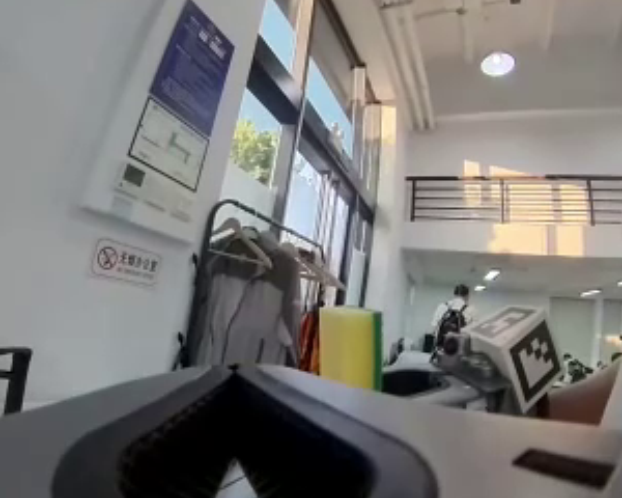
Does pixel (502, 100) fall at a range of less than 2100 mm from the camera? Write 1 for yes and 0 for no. 0
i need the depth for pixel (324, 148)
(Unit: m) 2.823 m.
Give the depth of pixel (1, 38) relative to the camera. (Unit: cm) 39.9 cm.
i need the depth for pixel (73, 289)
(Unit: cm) 69.6 cm.
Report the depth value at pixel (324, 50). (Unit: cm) 336.0 cm.
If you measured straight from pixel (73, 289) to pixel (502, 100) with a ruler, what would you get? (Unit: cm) 688.6 cm.
